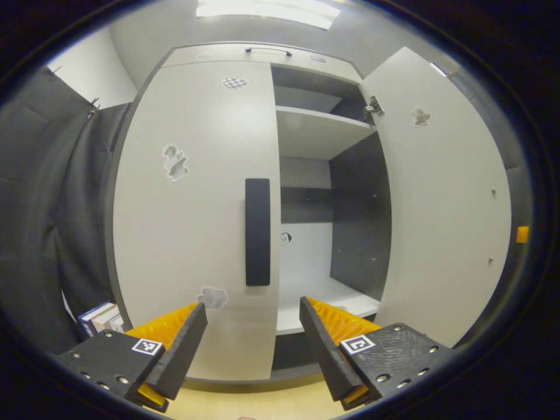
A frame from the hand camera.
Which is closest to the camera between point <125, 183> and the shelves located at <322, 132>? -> Point <125, 183>
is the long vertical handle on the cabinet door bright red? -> No, it's dark grey or black
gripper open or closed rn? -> Open, jaws apart
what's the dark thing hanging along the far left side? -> It's a black curtain or cloth.
